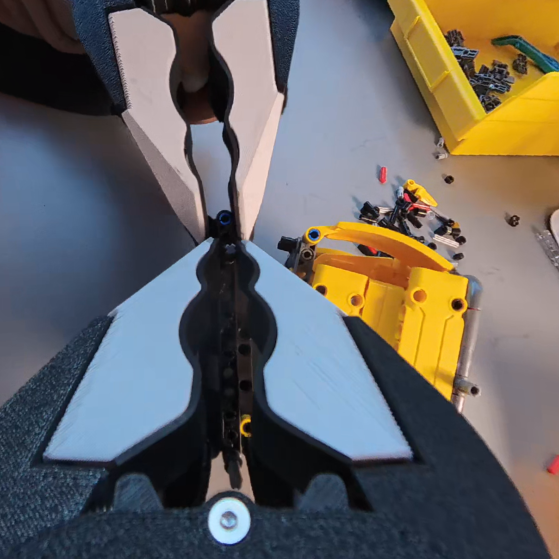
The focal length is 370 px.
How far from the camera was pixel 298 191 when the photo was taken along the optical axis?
31.6cm

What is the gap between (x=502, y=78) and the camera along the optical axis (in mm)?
458

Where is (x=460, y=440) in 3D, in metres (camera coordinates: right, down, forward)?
(0.031, 0.029, 0.071)

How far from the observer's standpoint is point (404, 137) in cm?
38.6

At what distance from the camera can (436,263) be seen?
0.570 feet

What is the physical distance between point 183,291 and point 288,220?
20.8 cm

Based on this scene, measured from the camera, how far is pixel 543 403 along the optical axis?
0.308m

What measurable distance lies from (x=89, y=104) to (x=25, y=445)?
0.939 feet

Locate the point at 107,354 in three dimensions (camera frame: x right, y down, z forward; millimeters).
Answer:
(-39, 17, 79)

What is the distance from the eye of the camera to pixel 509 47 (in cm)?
51.5

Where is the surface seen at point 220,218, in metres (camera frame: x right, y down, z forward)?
(-0.026, -0.025, 0.153)

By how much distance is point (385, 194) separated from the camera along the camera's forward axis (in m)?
0.346

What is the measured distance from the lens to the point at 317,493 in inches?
2.33

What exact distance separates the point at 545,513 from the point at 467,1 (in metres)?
0.507

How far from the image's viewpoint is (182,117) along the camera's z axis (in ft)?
0.478

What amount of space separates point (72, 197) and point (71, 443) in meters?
0.233
